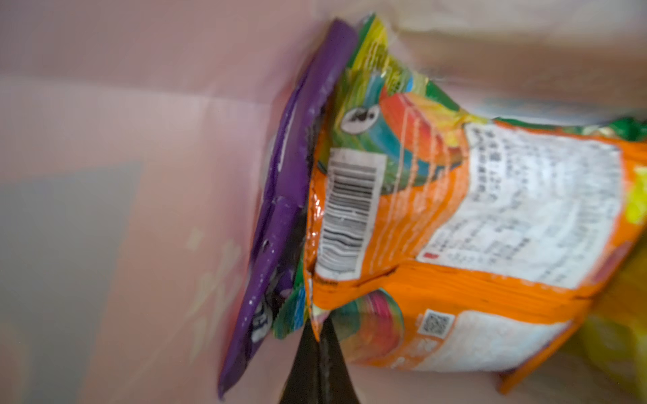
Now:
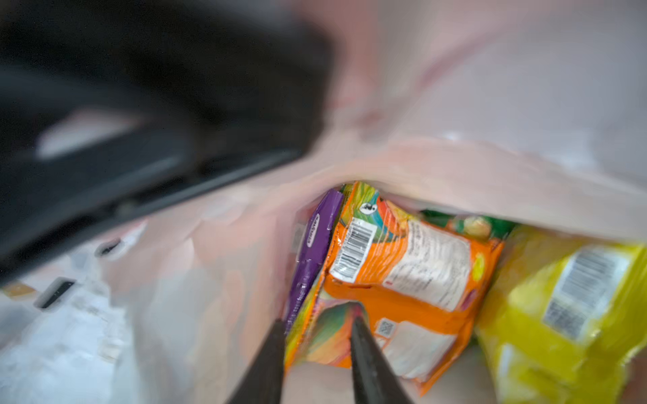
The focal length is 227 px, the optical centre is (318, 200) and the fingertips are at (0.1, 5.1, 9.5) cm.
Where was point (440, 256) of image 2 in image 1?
[554, 189]
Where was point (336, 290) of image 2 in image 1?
[329, 299]
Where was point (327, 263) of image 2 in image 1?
[308, 255]
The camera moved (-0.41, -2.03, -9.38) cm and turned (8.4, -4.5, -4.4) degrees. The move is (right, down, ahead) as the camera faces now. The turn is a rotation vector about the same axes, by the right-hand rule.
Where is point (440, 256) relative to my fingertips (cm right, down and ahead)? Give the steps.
Match in image 1: (554, 189)
Lens distortion: small
Corrected for the turn = (554, 189) rotated by (-8.4, 4.5, 4.4) degrees = (596, 244)
Disparity in x = 596 − 440 = 156 px
Pixels from centre = 596 − 318 = 278 px
Depth = (focal length × move right − pixels from centre × move ahead) / disparity = (227 × (-0.41) − 278 × (-9.38)) / 156 = (-93.07 − (-2607.64)) / 156 = 2514.57 / 156 = 16.1 cm
Right of the camera ≈ 8.6 cm
Down from the camera ≈ 3.7 cm
Offset = (right, down, depth) − fingertips = (8.6, 3.7, 16.1) − (0.1, 5.1, 9.5) = (8.5, -1.4, 6.6) cm
Between the fingers? no
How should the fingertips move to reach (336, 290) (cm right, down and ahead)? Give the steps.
Match in image 1: (329, 299)
Lens distortion: small
Corrected for the turn = (329, 299) rotated by (-8.4, 4.5, 4.4) degrees = (339, 344)
Disparity in y = 344 − 290 = 54 px
Pixels from centre = 344 − 200 = 144 px
Depth = (focal length × move down − pixels from centre × move ahead) / disparity = (227 × (-2.03) − 144 × (-9.38)) / 54 = (-460.81 − (-1350.72)) / 54 = 889.91 / 54 = 16.5 cm
Right of the camera ≈ 1.3 cm
Down from the camera ≈ 6.1 cm
Offset = (right, down, depth) − fingertips = (1.3, 6.1, 16.5) − (0.1, 5.1, 9.5) = (1.2, 1.0, 7.0) cm
Between the fingers? no
